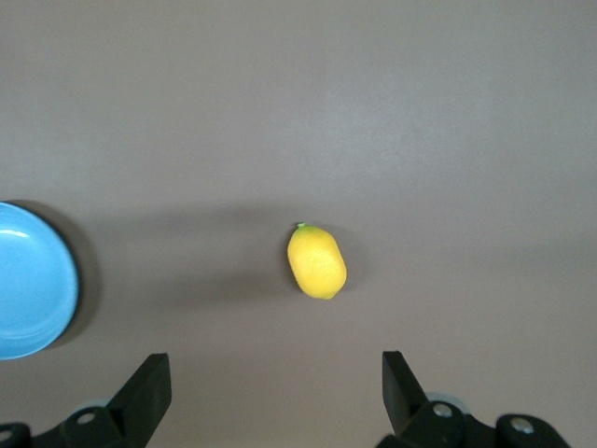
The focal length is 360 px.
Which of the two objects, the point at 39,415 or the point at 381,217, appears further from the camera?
the point at 39,415

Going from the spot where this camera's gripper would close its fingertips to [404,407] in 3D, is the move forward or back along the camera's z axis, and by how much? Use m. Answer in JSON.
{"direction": "back", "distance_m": 0.047}

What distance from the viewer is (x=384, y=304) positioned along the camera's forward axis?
0.458 m

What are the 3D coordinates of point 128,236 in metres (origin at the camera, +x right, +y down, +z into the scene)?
(-0.216, 0.014, 0.450)

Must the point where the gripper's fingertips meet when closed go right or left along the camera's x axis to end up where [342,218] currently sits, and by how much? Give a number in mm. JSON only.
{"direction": "right", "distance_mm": 62}

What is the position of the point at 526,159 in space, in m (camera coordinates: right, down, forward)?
(0.270, -0.079, 0.428)

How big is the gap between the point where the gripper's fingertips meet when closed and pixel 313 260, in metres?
0.233

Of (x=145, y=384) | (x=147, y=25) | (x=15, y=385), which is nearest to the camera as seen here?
(x=145, y=384)

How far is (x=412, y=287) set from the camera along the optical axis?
0.454 meters

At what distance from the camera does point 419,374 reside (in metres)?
0.471

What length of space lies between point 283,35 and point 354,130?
0.444 ft

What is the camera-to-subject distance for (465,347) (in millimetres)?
465

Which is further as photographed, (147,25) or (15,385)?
(15,385)

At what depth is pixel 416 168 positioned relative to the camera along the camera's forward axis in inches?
17.02

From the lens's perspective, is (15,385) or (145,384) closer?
(145,384)

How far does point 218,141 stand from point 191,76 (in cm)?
8.1

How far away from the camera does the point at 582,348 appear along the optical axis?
463mm

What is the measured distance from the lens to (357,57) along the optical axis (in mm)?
414

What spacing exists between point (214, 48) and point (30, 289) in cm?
37.8

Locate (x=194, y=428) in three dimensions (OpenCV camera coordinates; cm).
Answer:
(-14.5, 27.6, 48.7)

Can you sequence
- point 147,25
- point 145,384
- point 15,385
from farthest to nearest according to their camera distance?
point 15,385, point 147,25, point 145,384

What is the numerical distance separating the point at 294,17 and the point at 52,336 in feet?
1.593

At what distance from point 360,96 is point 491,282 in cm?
28.1

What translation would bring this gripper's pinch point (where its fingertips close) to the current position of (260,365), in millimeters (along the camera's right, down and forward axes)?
(-42, 124, 308)

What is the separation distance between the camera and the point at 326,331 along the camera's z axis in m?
0.464

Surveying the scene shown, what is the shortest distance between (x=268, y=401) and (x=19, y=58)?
52.1 cm

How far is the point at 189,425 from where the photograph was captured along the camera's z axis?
1.594ft
